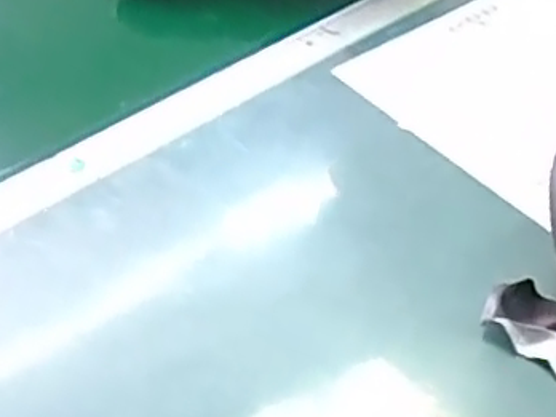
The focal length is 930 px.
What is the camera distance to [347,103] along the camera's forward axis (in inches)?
22.95

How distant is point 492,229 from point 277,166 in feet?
0.448

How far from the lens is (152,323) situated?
48.3 cm

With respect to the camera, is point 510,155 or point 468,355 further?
point 510,155

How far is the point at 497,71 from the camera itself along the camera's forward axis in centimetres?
61.6

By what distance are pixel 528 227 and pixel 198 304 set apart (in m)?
0.177

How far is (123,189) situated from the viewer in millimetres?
552

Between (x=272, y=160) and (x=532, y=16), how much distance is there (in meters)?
0.223

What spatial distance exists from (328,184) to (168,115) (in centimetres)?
13.6

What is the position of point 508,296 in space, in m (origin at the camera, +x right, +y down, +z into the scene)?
(0.111, 0.042, 0.439)

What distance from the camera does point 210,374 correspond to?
1.499ft

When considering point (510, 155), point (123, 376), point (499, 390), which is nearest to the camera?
point (499, 390)

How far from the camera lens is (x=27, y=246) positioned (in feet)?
1.748

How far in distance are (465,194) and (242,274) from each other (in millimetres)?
130

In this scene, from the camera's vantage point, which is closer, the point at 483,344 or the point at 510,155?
the point at 483,344

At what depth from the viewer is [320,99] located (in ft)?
1.937

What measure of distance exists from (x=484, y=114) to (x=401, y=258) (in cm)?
15.2

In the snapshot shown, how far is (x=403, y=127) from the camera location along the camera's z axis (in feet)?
1.891

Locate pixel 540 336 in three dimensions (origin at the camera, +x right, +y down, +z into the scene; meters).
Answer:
(0.120, 0.058, 0.417)

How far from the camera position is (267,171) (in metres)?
0.551

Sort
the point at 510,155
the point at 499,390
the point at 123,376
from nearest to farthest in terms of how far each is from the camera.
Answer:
the point at 499,390 → the point at 123,376 → the point at 510,155

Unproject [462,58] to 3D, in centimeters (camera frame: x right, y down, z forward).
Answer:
(12.5, -10.2, 62.0)
